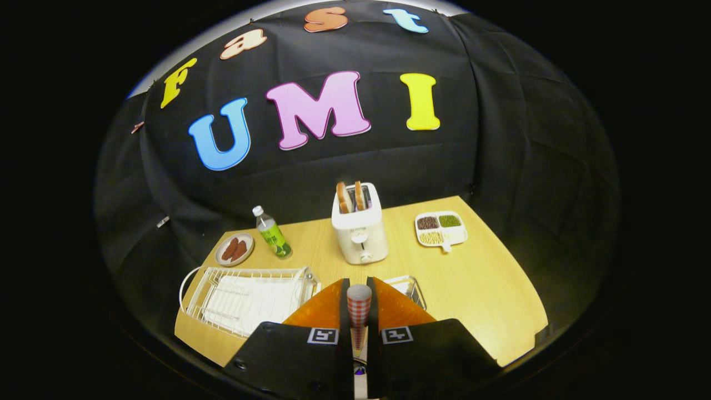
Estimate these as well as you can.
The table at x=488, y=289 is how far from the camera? 30.1cm
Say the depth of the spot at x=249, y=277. 46.7cm
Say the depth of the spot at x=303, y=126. 57.6cm
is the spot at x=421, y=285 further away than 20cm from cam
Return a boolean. true
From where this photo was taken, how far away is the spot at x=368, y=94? 54.5cm
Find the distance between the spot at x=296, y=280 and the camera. 32.9cm
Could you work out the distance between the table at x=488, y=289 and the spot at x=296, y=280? 43.3cm
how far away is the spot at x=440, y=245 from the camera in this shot 46.3cm
